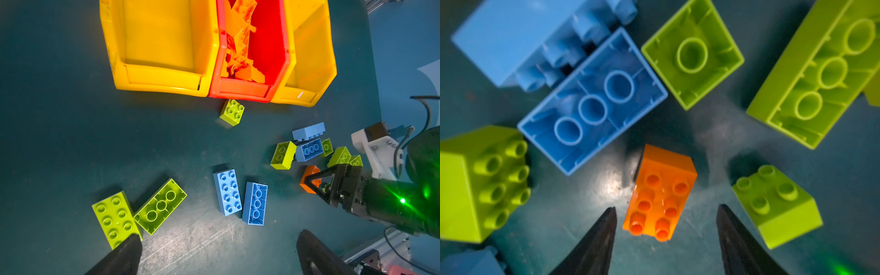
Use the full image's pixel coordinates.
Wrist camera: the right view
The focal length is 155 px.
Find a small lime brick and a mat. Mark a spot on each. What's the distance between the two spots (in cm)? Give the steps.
Small lime brick: at (778, 204), depth ≈ 8.5 cm
Mat: at (701, 133), depth ≈ 10.1 cm
Gap across the image ≈ 5.2 cm
Depth gap = 10.1 - 8.5 = 1.6 cm
Distance = √(gap across the image² + depth gap²) = √(5.2² + 1.6²) = 5.4 cm
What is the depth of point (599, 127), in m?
0.084
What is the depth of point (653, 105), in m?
0.070
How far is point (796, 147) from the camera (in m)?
0.105
